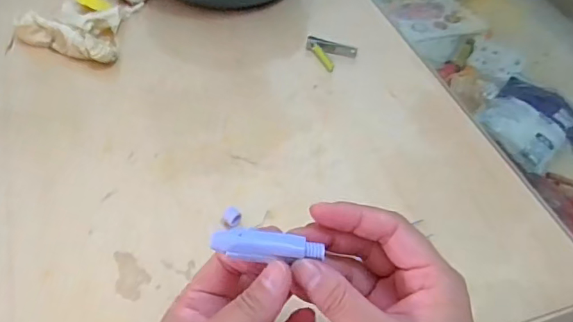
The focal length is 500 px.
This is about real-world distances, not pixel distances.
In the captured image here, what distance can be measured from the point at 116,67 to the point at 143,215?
7.44 inches

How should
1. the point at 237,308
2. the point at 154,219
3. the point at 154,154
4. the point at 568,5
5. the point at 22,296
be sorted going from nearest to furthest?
the point at 237,308 < the point at 22,296 < the point at 154,219 < the point at 154,154 < the point at 568,5

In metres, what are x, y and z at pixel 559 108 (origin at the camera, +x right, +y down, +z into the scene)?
(0.393, -0.076, 0.712)

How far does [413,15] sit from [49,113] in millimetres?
643

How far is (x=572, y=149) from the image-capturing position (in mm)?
720

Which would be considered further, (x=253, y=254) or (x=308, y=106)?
(x=308, y=106)

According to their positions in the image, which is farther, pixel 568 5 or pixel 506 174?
pixel 568 5

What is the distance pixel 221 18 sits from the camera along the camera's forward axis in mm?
577

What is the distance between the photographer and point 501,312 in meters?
0.342

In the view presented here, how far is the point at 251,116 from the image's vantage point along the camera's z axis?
45.9cm

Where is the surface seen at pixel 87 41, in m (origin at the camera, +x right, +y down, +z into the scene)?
(-0.194, -0.116, 0.482)

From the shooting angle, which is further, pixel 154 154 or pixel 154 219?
pixel 154 154

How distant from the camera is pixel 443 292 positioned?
230 millimetres

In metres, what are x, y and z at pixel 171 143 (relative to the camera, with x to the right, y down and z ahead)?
(-0.100, -0.015, 0.431)

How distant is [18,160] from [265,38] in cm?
28.0

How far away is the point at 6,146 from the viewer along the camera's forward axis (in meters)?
0.416

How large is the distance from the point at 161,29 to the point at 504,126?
1.562 feet

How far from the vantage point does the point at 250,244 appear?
0.238 metres

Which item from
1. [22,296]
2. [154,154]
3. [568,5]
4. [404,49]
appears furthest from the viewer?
[568,5]

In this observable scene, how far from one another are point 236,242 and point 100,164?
219 mm

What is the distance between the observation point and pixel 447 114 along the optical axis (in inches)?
18.55

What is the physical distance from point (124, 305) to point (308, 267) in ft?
0.521

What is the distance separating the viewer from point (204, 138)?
0.437m
